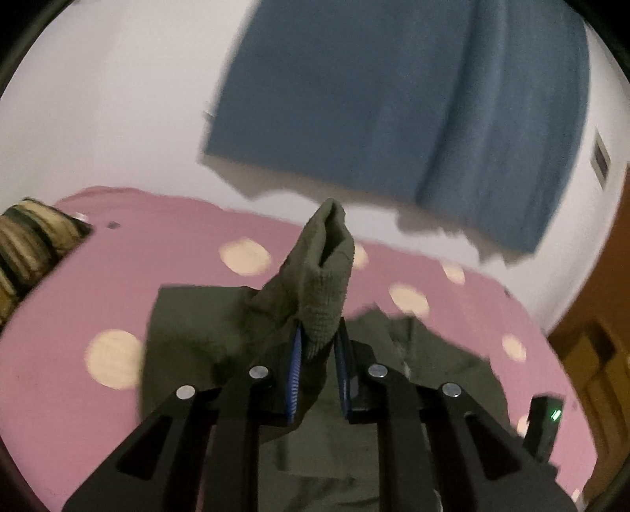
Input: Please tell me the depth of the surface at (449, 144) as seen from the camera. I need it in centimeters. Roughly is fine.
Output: 61 centimetres.
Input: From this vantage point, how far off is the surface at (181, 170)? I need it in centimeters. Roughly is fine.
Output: Roughly 71 centimetres.
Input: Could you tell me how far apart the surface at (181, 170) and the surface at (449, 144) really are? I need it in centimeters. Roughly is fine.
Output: 90 centimetres or so.
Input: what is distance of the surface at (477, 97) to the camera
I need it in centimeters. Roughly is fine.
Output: That's 51 centimetres.
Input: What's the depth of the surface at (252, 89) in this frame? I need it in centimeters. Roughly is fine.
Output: Somewhere near 52 centimetres.
